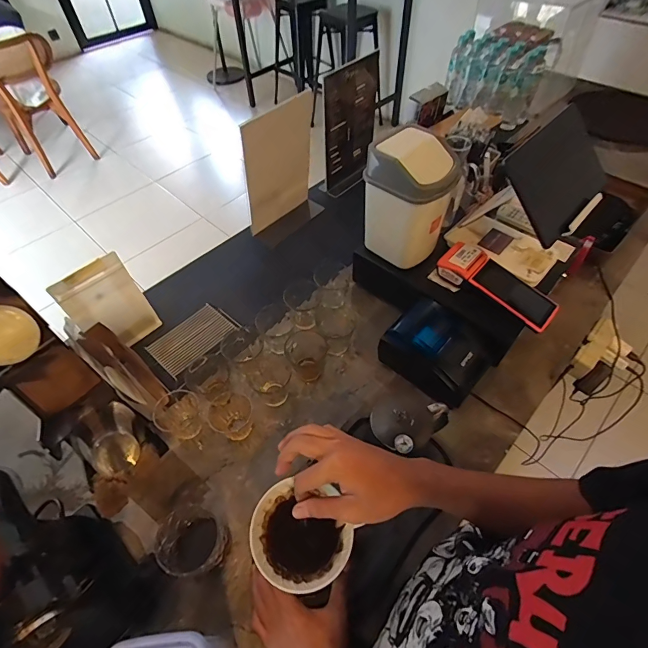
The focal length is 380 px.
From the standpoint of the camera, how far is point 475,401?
709mm

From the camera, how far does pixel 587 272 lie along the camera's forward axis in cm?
90.0

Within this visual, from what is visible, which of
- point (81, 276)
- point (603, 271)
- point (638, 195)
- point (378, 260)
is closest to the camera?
point (81, 276)

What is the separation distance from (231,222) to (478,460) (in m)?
2.022

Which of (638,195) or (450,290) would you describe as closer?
(450,290)

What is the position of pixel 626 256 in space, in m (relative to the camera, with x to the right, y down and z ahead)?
(0.731, -0.164, 0.928)

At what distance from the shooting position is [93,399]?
661mm

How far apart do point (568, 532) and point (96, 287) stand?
30.78 inches

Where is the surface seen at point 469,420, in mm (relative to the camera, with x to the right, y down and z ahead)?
(261, 174, 691)

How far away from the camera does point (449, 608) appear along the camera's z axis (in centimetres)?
31.8

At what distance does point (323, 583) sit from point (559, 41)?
65.89 inches

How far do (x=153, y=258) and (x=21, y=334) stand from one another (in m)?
2.116

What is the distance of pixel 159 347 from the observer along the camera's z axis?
2.447ft

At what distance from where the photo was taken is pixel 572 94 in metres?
1.419

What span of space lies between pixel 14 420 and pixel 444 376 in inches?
32.49

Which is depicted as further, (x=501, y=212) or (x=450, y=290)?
(x=501, y=212)

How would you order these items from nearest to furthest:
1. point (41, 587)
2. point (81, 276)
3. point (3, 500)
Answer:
point (41, 587) → point (3, 500) → point (81, 276)

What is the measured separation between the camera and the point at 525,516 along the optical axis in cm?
39.0

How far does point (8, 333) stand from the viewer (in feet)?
1.819

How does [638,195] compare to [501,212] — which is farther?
[638,195]

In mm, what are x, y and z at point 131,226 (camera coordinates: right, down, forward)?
(-1215, -616, 2424)

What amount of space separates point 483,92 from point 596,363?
976 mm

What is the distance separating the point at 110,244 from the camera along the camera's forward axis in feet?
7.885
